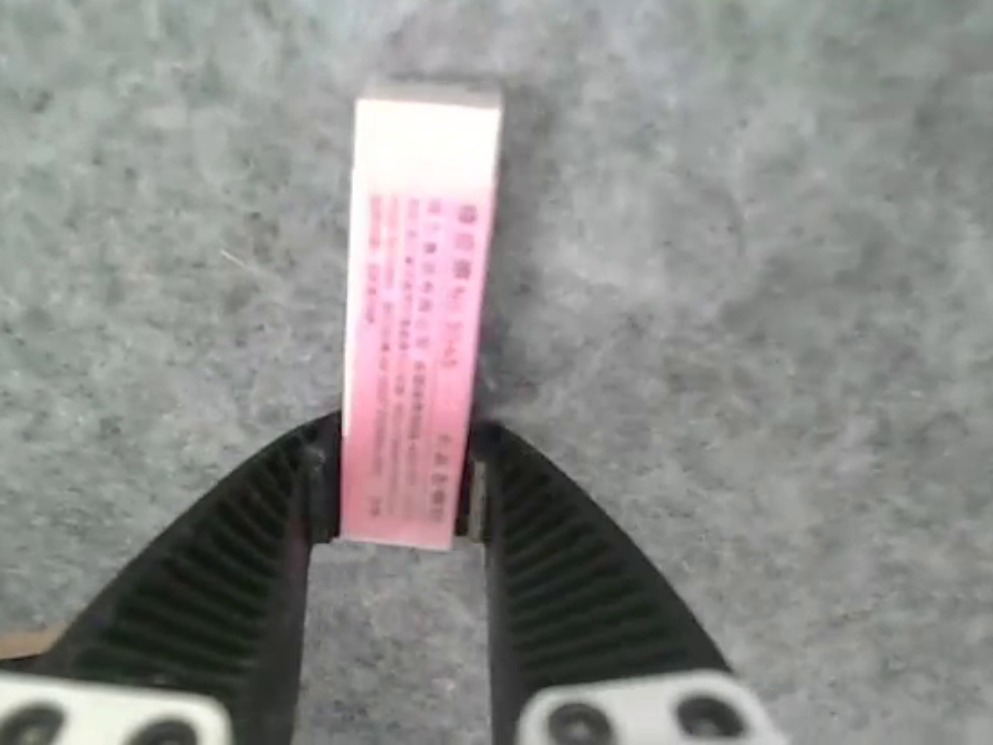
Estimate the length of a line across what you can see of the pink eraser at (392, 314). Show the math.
True size: about 1.7 cm
Edges: (346, 311), (479, 320)
Apparent size = sqrt((479 - 346)^2 + (320 - 311)^2) = 133 px
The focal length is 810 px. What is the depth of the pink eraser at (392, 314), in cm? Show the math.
Distance from the camera = focal length * true size / apparent size = 810 * 1.7 / 133 = 10.4 cm
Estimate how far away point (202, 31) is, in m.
0.099
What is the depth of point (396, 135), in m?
0.089
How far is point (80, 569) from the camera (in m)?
0.137
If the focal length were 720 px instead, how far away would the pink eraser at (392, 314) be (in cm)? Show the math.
Distance from the camera = focal length * true size / apparent size = 720 * 1.7 / 133 = 9.2 cm
